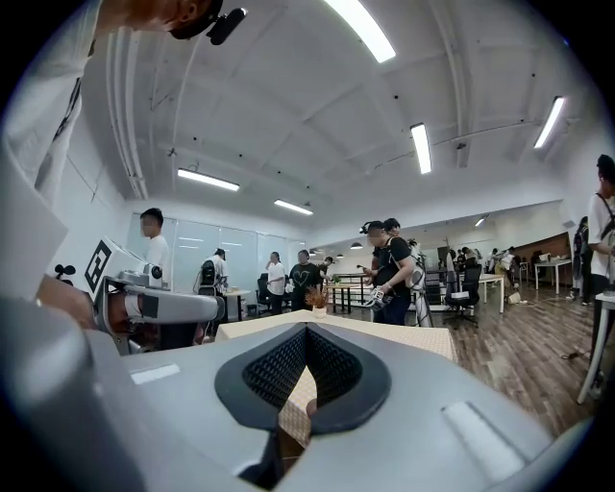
i need the depth for the table at (x=403, y=336)
0.61 m.
Compare the depth of the surface at (x=314, y=161) and the surface at (x=277, y=189); which is closer to the camera?
The surface at (x=314, y=161).
The surface at (x=344, y=233) is how far from the camera?
4.61 m.
If you measured straight from the table at (x=403, y=336) to the surface at (x=318, y=233) with a ruler, what would you get?
4.94 m.
Figure out whether the surface at (x=233, y=209) or the surface at (x=318, y=233) is nearer the camera.
The surface at (x=233, y=209).
How do the surface at (x=193, y=240) and the surface at (x=378, y=207) compare, which is closer to the camera?
The surface at (x=193, y=240).
